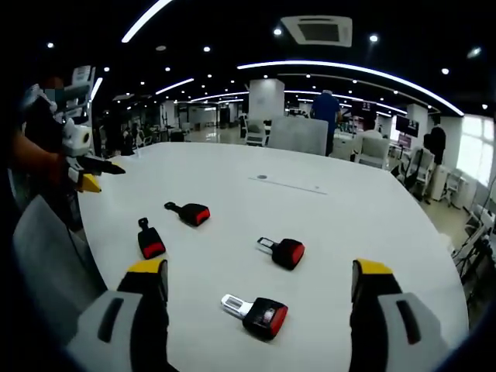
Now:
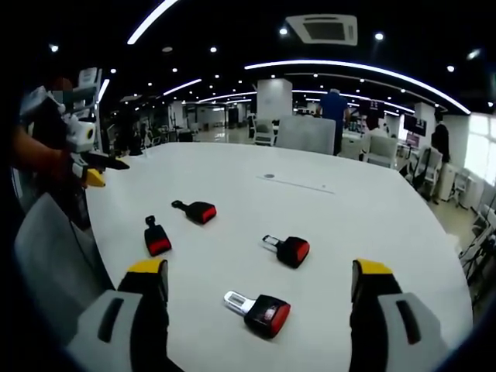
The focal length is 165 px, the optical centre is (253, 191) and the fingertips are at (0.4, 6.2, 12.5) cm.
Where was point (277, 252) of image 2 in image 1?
[272, 254]
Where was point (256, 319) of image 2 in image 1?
[255, 323]
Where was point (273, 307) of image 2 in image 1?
[271, 309]
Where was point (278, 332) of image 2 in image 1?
[276, 334]
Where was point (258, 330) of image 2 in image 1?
[257, 332]
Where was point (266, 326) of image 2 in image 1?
[266, 329]
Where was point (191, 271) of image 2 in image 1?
[186, 274]
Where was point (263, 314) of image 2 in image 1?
[262, 316]
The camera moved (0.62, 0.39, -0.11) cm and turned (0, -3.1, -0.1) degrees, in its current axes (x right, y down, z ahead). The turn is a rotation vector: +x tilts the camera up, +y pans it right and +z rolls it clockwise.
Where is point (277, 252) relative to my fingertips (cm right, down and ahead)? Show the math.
Match in image 1: (272, 254)
Lens distortion: small
With the camera's turn undone = (272, 254) rotated by (0, 3.1, 0.1) degrees = (281, 255)
Shift in x = 281 - 277 = 4 px, too small to triangulate
Depth: about 26.9 cm
Right of the camera: about 4.0 cm
Down from the camera: about 10.5 cm
Offset = (right, down, depth) - fingertips = (4.0, 10.5, 26.9) - (0.4, 6.2, 12.5) = (3.6, 4.3, 14.4) cm
Is that point where the fingertips would close? no
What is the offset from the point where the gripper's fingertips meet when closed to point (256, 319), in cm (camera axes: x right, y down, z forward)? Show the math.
Match in image 1: (255, 323)
Lens distortion: too large to triangulate
Depth: about 14.8 cm
Right of the camera: about 0.3 cm
Down from the camera: about 14.9 cm
Offset = (right, down, depth) - fingertips = (0.3, 14.9, 14.8) - (0.4, 6.2, 12.5) = (-0.1, 8.7, 2.3) cm
Is that point where the fingertips would close? no
